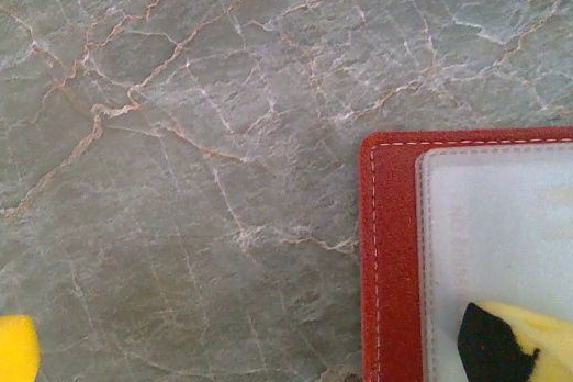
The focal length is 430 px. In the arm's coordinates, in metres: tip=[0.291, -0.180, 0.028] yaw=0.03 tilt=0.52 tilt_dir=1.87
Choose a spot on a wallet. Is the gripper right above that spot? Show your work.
Wallet: at (474, 214)
Going straight down, the gripper lands at: (258, 302)
Error right in the image: about 0.052 m
Error up in the image: about 0.023 m
Image right, in the arm's axes = (cos(yaw), sin(yaw)) = (cos(0.03), sin(0.03)) = (1.000, 0.030)
Image up, in the arm's axes = (-sin(yaw), cos(yaw)) = (-0.030, 1.000)
Move = error right * image right + error up * image up = 0.052 * (1.000, 0.030) + 0.023 * (-0.030, 1.000) = (0.051, 0.025) m
Target = tip + move = (0.291, -0.180) + (0.051, 0.025) = (0.342, -0.155) m
Length of the move = sqrt(0.051^2 + 0.025^2) = 0.057 m
Lined up (within 0.02 m)? 0.057 >= 0.02, so no
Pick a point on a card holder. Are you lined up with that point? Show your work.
Card holder: at (394, 288)
Going straight down, the gripper lands at: (258, 302)
Error right in the image: about 0.033 m
Error up in the image: about 0.005 m
Image right, in the arm's axes = (cos(yaw), sin(yaw)) = (cos(0.03), sin(0.03)) = (1.000, 0.030)
Image up, in the arm's axes = (-sin(yaw), cos(yaw)) = (-0.030, 1.000)
Move = error right * image right + error up * image up = 0.033 * (1.000, 0.030) + 0.005 * (-0.030, 1.000) = (0.033, 0.006) m
Target = tip + move = (0.291, -0.180) + (0.033, 0.006) = (0.324, -0.174) m
Length of the move = sqrt(0.033^2 + 0.006^2) = 0.034 m
Lined up (within 0.02 m)? 0.034 >= 0.02, so no
